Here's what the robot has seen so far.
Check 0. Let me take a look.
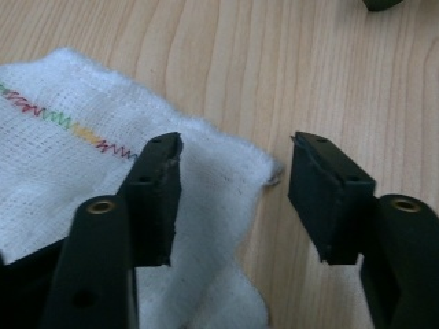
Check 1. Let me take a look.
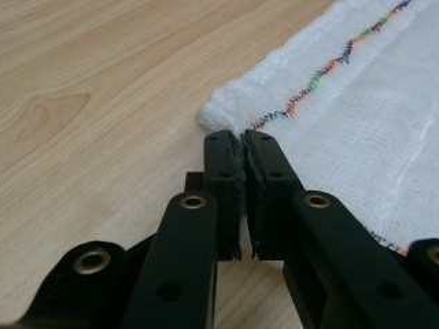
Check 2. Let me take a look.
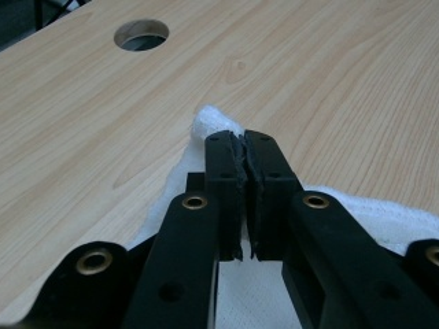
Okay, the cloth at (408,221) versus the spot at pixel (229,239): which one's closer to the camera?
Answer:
The spot at pixel (229,239)
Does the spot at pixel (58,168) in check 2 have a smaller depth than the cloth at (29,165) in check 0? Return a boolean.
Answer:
False
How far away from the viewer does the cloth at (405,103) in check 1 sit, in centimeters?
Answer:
~14 centimetres
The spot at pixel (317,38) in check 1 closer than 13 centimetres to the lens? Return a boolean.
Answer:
False
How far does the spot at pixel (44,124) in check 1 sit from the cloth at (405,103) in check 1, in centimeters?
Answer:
~17 centimetres
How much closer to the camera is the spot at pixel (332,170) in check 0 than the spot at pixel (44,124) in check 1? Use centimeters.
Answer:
6 centimetres
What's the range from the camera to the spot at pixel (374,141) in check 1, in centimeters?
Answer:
~12 centimetres
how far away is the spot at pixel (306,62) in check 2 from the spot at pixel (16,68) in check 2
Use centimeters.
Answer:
~24 centimetres
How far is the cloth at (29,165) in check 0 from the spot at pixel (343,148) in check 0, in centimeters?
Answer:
~12 centimetres
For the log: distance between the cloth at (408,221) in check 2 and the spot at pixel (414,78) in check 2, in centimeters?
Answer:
~13 centimetres
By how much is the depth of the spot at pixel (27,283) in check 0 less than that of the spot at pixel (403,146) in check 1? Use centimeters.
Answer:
6 centimetres
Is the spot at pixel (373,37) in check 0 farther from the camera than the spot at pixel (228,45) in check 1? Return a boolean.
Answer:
False
